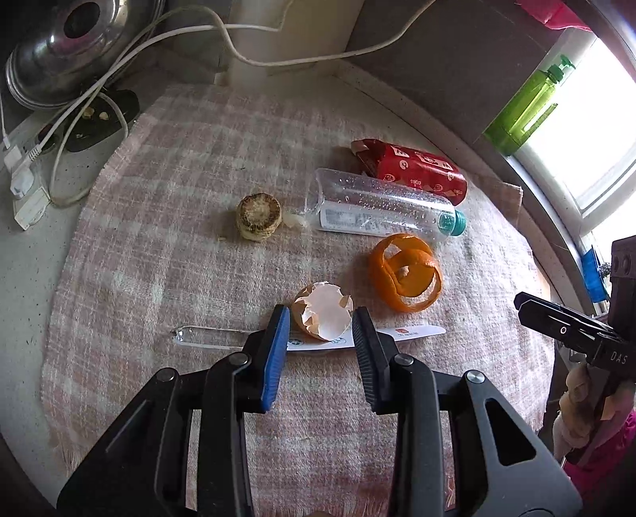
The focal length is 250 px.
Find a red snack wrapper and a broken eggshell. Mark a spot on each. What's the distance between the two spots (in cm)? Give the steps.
Red snack wrapper: pixel (389, 162), depth ≈ 23.1 cm
Broken eggshell: pixel (321, 309), depth ≈ 16.8 cm
Offset across the image ≈ 14.9 cm
Depth offset = 23.1 − 16.8 = 6.3 cm
Straight-line distance = √(offset across the image² + depth offset²) = √(14.9² + 6.3²) = 16.2 cm
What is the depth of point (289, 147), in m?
0.266
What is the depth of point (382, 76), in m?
0.400
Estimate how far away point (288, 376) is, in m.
0.159
